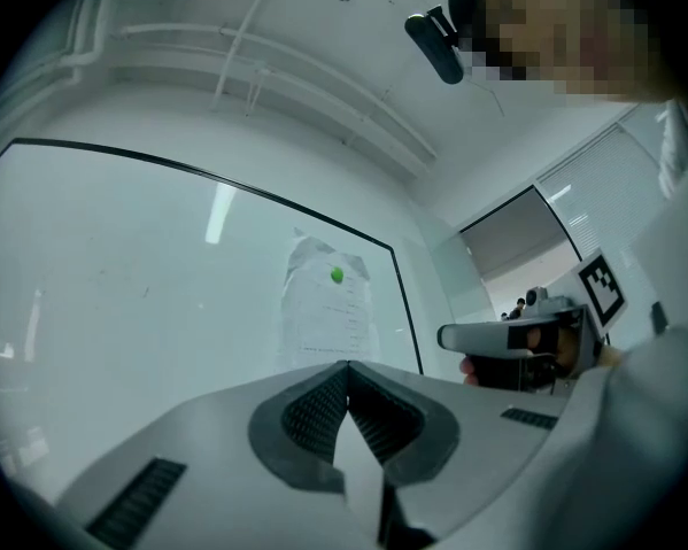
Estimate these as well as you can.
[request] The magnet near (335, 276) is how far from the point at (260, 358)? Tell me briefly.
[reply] That's roughly 8.3 inches.
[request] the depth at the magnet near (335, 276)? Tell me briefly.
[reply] Looks like 14.2 inches.
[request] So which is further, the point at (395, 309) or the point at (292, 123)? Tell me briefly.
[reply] The point at (292, 123) is farther.
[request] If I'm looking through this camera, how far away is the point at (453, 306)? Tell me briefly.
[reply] About 34.7 inches.
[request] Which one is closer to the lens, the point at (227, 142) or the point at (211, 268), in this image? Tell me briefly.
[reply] The point at (211, 268) is the nearer one.
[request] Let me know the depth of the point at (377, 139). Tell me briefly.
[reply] Looks like 64.2 inches.
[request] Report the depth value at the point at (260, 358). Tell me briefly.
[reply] Its depth is about 8.1 inches.
